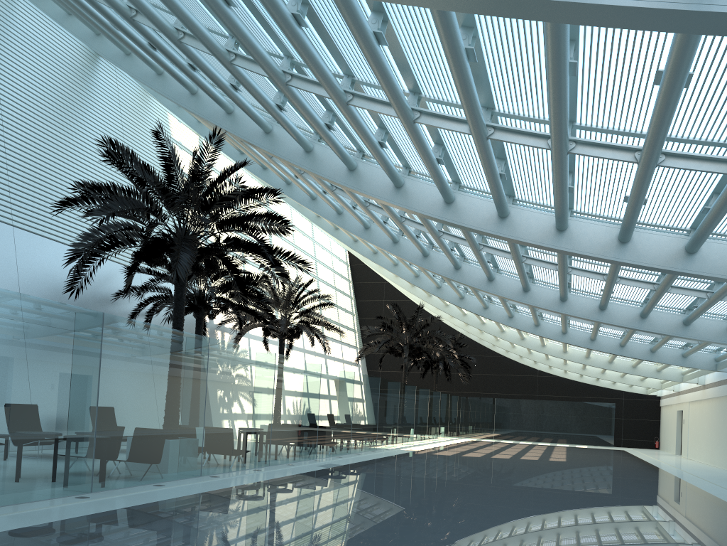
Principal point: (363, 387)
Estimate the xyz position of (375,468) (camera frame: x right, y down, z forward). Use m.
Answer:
(0.30, 2.04, 15.69)

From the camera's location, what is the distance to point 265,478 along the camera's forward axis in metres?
12.3

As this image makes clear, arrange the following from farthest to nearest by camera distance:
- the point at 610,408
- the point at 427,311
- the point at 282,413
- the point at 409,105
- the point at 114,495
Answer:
the point at 427,311 → the point at 610,408 → the point at 282,413 → the point at 114,495 → the point at 409,105

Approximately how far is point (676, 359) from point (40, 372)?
18948mm

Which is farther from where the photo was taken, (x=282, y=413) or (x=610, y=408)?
(x=610, y=408)

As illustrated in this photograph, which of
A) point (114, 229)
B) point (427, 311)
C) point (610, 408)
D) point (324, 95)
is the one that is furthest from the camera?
point (427, 311)

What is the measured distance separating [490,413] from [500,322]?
17864mm

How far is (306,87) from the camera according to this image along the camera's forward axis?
26.7 feet

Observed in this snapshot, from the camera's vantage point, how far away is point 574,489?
13.3m

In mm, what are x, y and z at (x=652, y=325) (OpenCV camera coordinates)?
(6991, -1505, 14956)

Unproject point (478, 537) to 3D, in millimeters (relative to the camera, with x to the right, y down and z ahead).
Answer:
(1389, 1797, 7451)

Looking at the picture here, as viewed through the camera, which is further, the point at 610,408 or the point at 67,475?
the point at 610,408

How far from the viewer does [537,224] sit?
999cm

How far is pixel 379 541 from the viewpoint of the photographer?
6941mm

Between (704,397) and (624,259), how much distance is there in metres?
18.8

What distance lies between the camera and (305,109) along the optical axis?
29.2 feet

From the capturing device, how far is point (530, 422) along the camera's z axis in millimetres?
38470

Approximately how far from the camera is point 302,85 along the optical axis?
8.17 metres

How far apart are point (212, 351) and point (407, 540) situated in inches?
253

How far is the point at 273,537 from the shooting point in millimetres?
6836

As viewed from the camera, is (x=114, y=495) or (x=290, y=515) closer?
(x=290, y=515)

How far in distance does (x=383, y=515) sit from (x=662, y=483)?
402 inches

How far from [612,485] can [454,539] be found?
8734 millimetres
